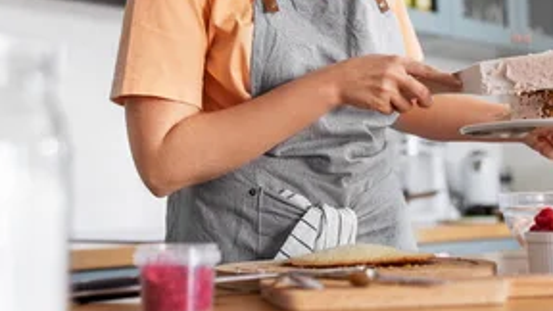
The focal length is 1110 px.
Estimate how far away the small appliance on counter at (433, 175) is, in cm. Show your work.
Edge pixels: (412, 135), (433, 223)
Actual span ~ 28.5 cm
Span in the image = sqrt((433 - 412)**2 + (223 - 135)**2) = 90 px
Depth = focal length * actual span / span in the image = 1110 * 28.5 / 90 = 351.5 cm
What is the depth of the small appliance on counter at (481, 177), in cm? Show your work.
Edge pixels: (481, 148), (481, 214)
Actual span ~ 22.3 cm
Span in the image = 214 - 148 = 66 px
Depth = focal length * actual span / span in the image = 1110 * 22.3 / 66 = 375.0 cm
